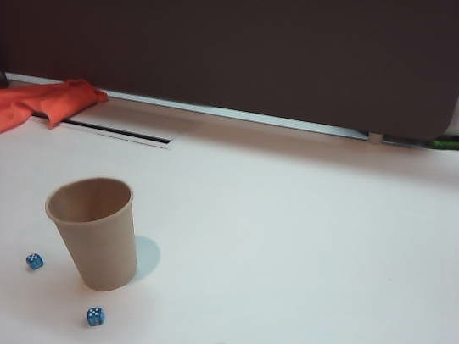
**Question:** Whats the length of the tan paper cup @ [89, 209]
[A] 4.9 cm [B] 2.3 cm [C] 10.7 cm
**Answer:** C

